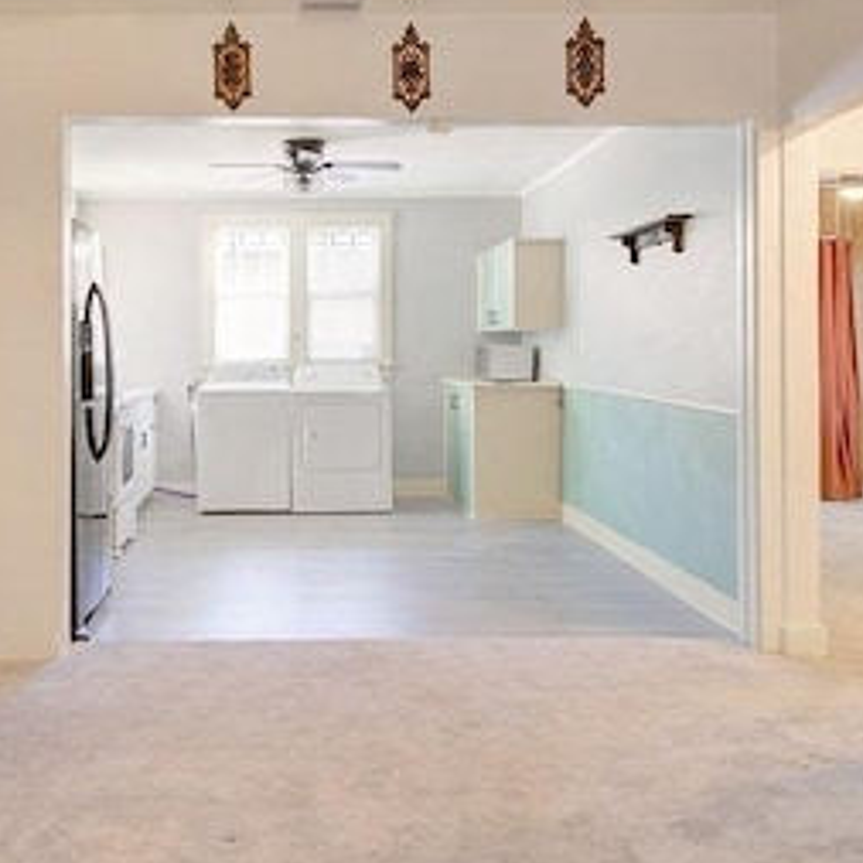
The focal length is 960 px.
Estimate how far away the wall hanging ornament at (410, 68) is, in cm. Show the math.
Endpoints: (410, 23), (411, 114)
Physical size ≈ 32.9 cm
Apparent size = √((411 − 410)² + (114 − 23)²) = 91 px
Depth = focal length × physical size / apparent size = 960 × 32.9 / 91 = 347.1 cm
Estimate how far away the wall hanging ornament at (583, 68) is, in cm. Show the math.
Endpoints: (585, 17), (584, 109)
Physical size ≈ 33.4 cm
Apparent size = √((585 − 584)² + (109 − 17)²) = 92 px
Depth = focal length × physical size / apparent size = 960 × 33.4 / 92 = 348.5 cm
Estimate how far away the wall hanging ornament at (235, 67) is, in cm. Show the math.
Endpoints: (232, 22), (233, 112)
Physical size ≈ 32.5 cm
Apparent size = √((233 − 232)² + (112 − 22)²) = 90 px
Depth = focal length × physical size / apparent size = 960 × 32.5 / 90 = 346.7 cm
